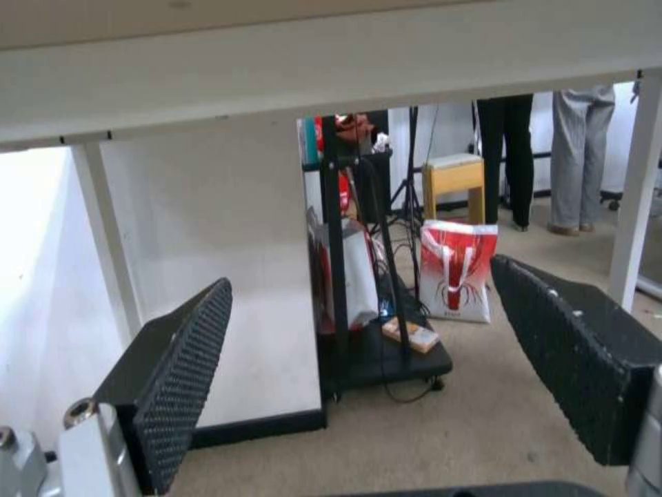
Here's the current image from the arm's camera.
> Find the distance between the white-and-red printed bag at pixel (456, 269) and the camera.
Close to 133.5 cm.
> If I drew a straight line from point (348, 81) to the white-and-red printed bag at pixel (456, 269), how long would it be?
I get 119.5 cm.
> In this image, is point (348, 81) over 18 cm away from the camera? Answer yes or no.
yes
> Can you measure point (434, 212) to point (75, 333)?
Around 186.8 cm, point to point.
